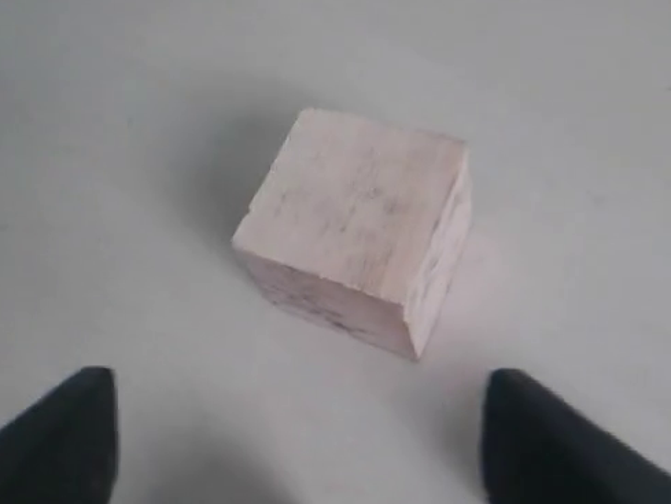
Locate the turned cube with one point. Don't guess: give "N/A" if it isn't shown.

[356, 230]

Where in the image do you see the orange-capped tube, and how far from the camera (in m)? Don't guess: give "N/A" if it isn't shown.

N/A

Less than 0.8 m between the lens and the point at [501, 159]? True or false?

true

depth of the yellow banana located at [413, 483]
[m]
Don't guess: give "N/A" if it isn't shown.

N/A

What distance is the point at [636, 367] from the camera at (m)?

0.301

